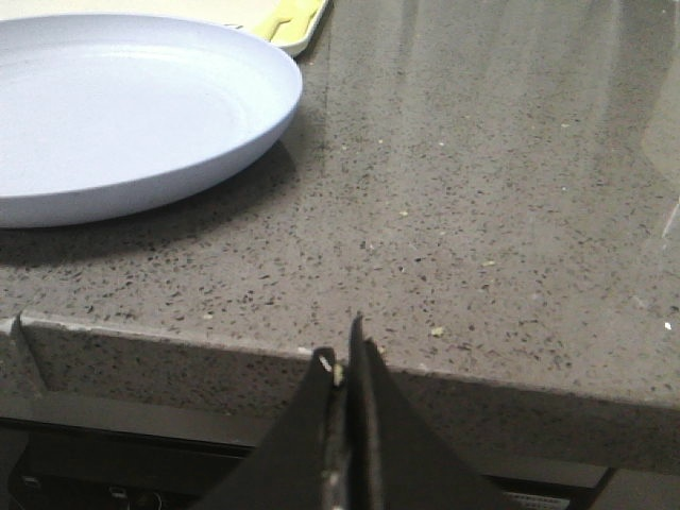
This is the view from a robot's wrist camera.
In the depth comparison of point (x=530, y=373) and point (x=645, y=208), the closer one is point (x=530, y=373).
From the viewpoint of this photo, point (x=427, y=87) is 36.5 centimeters away.
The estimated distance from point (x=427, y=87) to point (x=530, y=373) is 24.7 centimeters.
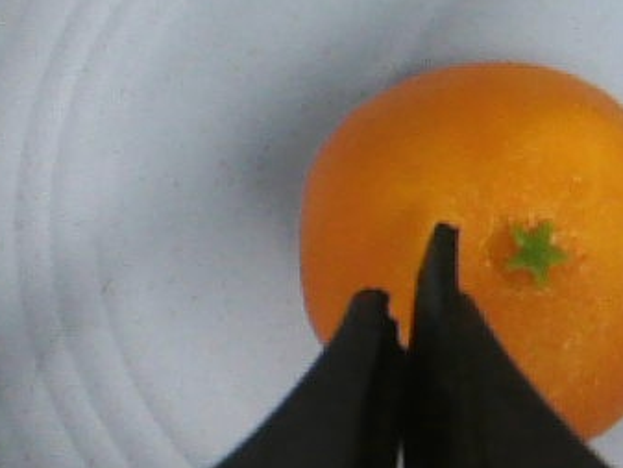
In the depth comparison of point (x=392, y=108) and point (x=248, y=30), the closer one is point (x=392, y=108).
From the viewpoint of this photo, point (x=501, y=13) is 20.6 centimeters away.
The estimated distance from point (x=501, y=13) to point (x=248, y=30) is 5.9 centimeters.
